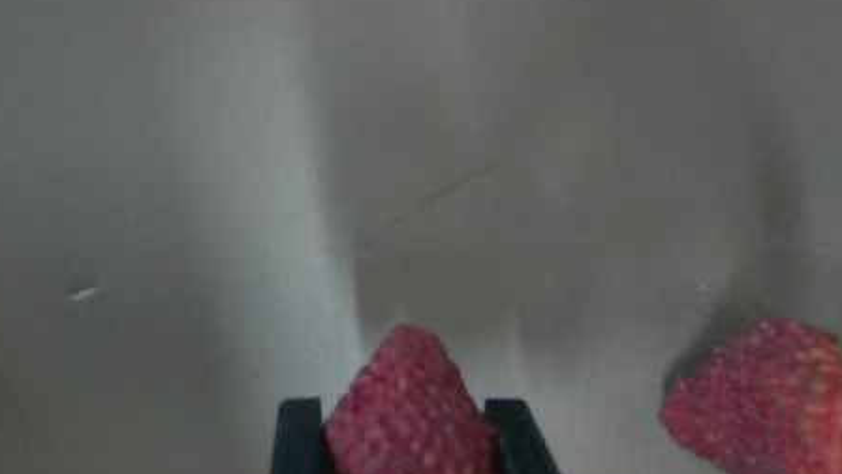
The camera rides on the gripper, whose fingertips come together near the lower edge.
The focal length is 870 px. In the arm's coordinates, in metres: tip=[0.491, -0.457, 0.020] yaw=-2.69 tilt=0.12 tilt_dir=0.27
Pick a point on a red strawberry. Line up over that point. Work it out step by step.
Red strawberry: at (410, 442)
Where the gripper would land: (403, 454)
Offset right in the image ≈ 0.002 m
Offset up in the image ≈ 0.011 m
Image right, in the arm's axes = (cos(yaw), sin(yaw)) = (cos(-2.69), sin(-2.69)) = (-0.900, -0.436)
Image up, in the arm's axes = (-sin(yaw), cos(yaw)) = (0.436, -0.900)
Move = offset right × image right + offset up × image up = 0.002 × (-0.900, -0.436) + 0.011 × (0.436, -0.900) = (0.003, -0.011) m
Target = tip + move = (0.491, -0.457) + (0.003, -0.011) = (0.494, -0.468) m
Length of the move = √(0.003² + (-0.011)²) = 0.011 m
Already lined up (within 0.02 m)? 0.011 < 0.02, so yes
